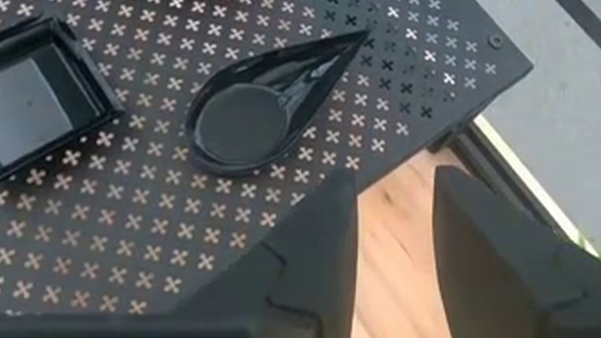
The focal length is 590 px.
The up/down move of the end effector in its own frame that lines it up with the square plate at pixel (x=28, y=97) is 4 centimetres down.
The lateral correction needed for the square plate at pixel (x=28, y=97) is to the left.
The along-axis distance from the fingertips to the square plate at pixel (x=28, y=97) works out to 14 centimetres.
